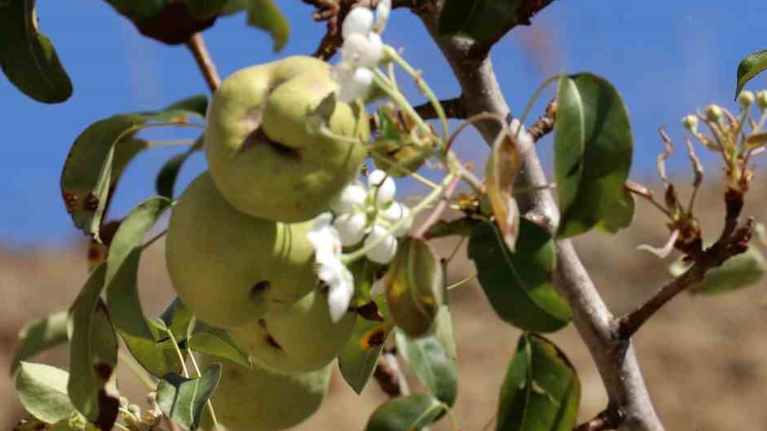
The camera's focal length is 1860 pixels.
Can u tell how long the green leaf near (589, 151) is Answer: 51mm.
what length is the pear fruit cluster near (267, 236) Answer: 122mm.
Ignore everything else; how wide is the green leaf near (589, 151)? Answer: 26mm.
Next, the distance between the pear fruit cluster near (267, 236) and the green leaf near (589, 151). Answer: 110mm.
